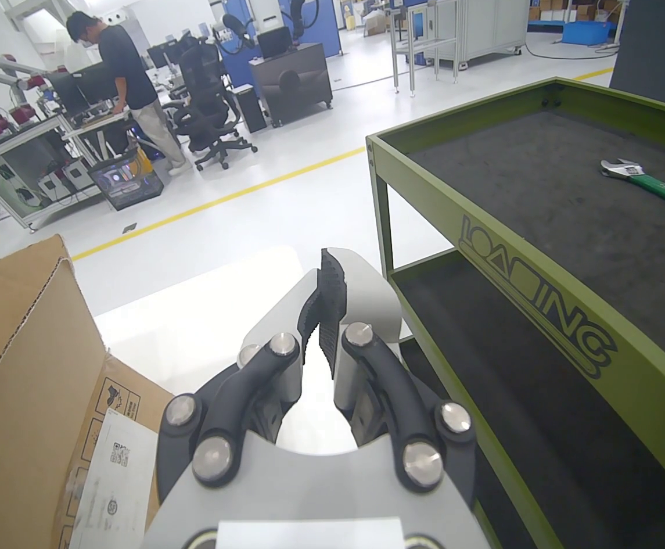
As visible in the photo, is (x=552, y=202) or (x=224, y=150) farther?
(x=224, y=150)

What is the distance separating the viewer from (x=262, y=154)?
2.468 metres

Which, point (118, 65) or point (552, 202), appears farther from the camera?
point (118, 65)

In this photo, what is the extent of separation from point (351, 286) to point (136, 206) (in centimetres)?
278.1

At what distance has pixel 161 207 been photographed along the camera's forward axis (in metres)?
2.119

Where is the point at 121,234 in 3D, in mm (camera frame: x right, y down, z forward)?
(-1568, -283, 1953)

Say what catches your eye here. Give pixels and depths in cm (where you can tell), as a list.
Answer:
- olive green cart (543,265): 21.0 cm
- green-handled wrench (654,183)

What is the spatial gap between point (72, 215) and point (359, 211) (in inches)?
108.77

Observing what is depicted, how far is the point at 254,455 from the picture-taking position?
60 millimetres

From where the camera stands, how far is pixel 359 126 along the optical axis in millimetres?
2450

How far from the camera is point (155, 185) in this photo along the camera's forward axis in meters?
2.375

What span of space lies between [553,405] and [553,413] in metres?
0.012

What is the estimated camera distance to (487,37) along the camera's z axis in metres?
2.691

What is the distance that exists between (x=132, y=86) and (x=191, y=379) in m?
2.767

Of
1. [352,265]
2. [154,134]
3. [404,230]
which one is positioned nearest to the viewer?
[352,265]

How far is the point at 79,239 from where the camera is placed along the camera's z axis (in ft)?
6.713

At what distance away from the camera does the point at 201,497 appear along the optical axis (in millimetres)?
53

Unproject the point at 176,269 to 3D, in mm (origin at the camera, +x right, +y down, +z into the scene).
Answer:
(-899, -17, 1538)
